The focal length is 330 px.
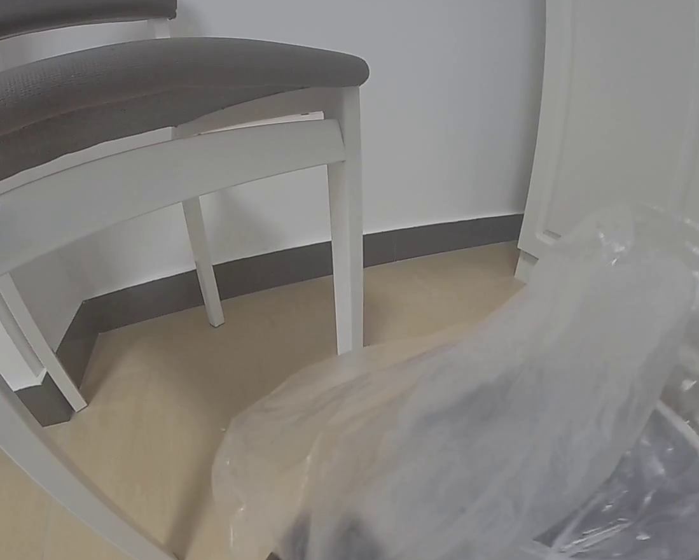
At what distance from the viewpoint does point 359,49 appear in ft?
2.19

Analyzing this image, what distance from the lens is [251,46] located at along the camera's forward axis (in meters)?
0.18

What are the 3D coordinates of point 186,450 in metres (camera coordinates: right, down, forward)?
(-0.235, 0.238, 0.396)

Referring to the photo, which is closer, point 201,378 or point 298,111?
point 298,111

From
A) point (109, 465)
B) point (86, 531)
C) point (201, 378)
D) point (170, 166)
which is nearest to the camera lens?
point (170, 166)

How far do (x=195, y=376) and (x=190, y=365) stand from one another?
0.119ft

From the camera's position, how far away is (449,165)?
88.0 cm

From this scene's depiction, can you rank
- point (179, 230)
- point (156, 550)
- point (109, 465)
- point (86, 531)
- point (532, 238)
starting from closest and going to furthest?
point (156, 550) < point (86, 531) < point (109, 465) < point (179, 230) < point (532, 238)

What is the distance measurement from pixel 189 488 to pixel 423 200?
0.84m

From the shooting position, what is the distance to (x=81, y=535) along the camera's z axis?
25.6 centimetres

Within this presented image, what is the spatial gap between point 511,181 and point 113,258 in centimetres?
110.9

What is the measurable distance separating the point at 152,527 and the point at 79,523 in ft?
0.38

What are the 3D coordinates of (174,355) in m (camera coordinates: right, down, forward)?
(-0.347, 0.140, 0.586)

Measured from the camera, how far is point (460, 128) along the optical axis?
0.85 metres

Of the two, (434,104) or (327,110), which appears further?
(434,104)

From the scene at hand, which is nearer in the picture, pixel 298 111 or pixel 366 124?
pixel 298 111

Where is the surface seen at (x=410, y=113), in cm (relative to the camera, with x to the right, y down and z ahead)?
(14.9, -40.7, 77.7)

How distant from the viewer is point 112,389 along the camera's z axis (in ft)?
1.64

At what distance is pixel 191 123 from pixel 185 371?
421mm

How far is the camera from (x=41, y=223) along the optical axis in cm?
12.9

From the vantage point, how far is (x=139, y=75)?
0.436 ft

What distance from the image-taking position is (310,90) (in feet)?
0.98

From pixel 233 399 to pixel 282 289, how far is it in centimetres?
36.3
